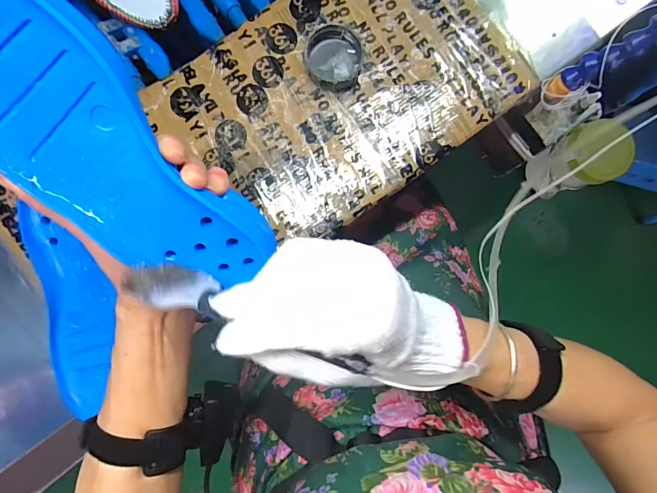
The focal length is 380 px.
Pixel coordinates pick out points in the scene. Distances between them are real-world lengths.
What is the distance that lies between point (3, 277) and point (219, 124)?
289 millimetres

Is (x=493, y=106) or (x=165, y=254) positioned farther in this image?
(x=493, y=106)

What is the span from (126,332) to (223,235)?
114 mm

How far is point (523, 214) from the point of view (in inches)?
46.90

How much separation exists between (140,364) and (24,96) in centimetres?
19.0

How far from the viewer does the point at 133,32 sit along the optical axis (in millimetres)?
458

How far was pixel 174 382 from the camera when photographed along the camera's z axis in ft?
1.010

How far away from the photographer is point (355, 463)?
24.4cm

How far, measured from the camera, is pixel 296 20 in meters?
0.417

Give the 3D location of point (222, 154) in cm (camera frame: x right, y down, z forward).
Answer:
(-11.3, -9.9, 41.4)

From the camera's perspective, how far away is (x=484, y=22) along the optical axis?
41.5 centimetres

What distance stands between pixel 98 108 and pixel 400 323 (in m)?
0.212

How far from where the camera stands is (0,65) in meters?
0.213

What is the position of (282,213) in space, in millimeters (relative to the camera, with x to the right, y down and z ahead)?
(-49, -35, 412)

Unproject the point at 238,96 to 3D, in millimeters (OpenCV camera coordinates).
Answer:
(-96, -163, 416)

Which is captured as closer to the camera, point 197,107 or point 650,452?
point 650,452

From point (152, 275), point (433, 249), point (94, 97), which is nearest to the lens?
point (94, 97)

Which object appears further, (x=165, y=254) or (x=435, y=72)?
(x=435, y=72)

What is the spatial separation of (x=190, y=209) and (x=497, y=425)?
1.169 feet

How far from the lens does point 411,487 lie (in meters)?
0.214

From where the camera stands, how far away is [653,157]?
2.838 ft

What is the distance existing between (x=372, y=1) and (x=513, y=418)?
1.583 ft

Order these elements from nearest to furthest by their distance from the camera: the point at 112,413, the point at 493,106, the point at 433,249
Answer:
1. the point at 112,413
2. the point at 493,106
3. the point at 433,249
